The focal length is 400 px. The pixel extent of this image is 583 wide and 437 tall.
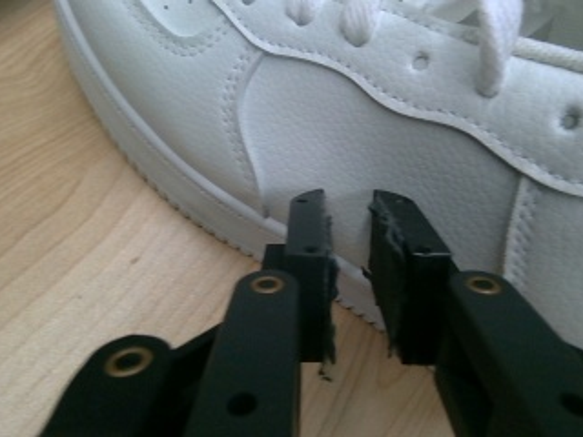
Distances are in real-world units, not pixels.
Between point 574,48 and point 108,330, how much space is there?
156 mm

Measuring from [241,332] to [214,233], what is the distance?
3.49 inches

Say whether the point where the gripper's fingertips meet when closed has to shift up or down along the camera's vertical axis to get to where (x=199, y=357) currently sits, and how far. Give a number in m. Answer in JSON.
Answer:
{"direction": "down", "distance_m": 0.022}

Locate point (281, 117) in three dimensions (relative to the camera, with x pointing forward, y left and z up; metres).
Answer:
(0.105, 0.003, 0.027)

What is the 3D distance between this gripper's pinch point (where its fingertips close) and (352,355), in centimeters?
5.7

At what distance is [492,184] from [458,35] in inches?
1.28

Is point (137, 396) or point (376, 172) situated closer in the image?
point (137, 396)

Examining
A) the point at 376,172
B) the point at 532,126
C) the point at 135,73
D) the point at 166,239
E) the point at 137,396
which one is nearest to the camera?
the point at 137,396

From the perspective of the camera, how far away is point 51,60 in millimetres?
160

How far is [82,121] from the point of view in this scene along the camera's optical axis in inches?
6.02

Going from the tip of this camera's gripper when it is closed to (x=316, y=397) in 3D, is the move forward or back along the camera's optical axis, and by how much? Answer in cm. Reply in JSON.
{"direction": "forward", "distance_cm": 2.2}

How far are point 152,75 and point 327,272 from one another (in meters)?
0.079

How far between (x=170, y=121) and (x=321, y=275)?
7.2 centimetres

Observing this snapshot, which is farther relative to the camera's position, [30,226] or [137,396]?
[30,226]

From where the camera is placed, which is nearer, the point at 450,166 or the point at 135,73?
the point at 450,166

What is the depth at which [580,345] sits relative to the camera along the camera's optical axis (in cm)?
7.6

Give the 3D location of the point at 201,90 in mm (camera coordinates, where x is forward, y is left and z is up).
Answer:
(111, 25, 36)

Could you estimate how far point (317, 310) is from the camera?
7.6 centimetres

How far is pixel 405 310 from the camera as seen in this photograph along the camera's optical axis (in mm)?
75

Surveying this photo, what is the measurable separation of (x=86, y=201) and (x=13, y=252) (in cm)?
2.7

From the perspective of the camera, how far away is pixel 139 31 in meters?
0.114

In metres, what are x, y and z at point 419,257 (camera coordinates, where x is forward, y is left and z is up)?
(0.070, -0.023, -0.007)

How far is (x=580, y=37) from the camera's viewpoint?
9.5 cm

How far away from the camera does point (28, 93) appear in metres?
0.153

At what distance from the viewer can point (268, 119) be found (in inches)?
4.21

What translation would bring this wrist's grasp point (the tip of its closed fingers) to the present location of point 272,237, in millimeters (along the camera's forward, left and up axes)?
(15, 21, -4)

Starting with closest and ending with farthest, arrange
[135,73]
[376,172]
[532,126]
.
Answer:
1. [532,126]
2. [376,172]
3. [135,73]
